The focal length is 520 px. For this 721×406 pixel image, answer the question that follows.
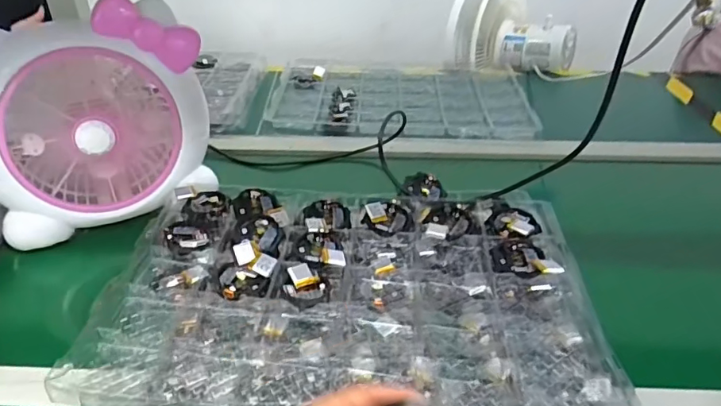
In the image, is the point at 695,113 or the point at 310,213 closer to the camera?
the point at 310,213

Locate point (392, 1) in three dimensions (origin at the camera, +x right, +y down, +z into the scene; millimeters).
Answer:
(114, -730, 1926)

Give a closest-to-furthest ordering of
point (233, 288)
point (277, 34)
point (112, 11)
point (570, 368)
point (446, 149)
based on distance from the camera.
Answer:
1. point (570, 368)
2. point (233, 288)
3. point (112, 11)
4. point (446, 149)
5. point (277, 34)

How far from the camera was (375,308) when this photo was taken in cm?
51.0

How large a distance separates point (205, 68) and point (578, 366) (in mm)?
855

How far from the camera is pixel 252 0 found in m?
2.195

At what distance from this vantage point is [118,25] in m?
0.552

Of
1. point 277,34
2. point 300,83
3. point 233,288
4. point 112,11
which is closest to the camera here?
point 233,288

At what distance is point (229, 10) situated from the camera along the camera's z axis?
2236mm

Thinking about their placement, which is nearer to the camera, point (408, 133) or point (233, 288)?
point (233, 288)

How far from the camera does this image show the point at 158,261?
0.532m

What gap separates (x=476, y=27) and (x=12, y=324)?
985 millimetres

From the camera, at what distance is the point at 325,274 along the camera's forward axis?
0.529 metres

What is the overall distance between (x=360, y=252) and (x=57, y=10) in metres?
0.521

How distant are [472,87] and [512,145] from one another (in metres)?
0.240

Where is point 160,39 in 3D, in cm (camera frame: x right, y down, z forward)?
(-22.3, -18.2, 57.4)

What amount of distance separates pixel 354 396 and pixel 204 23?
2.222 m

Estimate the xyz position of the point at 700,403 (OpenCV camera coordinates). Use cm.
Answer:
(29.0, 17.1, 46.2)

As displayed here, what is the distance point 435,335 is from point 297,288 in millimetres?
137

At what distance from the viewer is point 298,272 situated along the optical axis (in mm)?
508

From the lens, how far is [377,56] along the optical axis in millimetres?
2043

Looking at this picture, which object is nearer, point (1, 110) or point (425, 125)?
point (1, 110)

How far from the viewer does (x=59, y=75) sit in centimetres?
60.1
